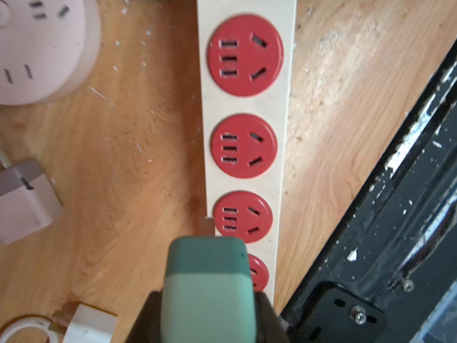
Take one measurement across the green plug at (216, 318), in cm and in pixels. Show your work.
Actual size ≈ 2.6 cm
Edge pixels: (160, 318), (255, 318)
Size in the image = 255 − 160 = 95 px
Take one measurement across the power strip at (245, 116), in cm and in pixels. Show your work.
Actual size ≈ 4.5 cm
Edge pixels: (202, 118), (287, 115)
Size in the image = √((287 − 202)² + (118 − 115)²) = 85 px
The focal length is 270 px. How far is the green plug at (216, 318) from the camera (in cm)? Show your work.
Depth = focal length × actual size / size in the image = 270 × 2.6 / 95 = 7.4 cm
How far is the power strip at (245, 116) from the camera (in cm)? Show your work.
Depth = focal length × actual size / size in the image = 270 × 4.5 / 85 = 14.3 cm
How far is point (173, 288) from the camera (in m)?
0.076
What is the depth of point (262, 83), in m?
0.136
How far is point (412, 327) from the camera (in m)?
0.221
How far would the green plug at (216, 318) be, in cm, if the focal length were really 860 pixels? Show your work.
Depth = focal length × actual size / size in the image = 860 × 2.6 / 95 = 23.5 cm
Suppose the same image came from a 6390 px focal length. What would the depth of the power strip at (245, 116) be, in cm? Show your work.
Depth = focal length × actual size / size in the image = 6390 × 4.5 / 85 = 338.3 cm
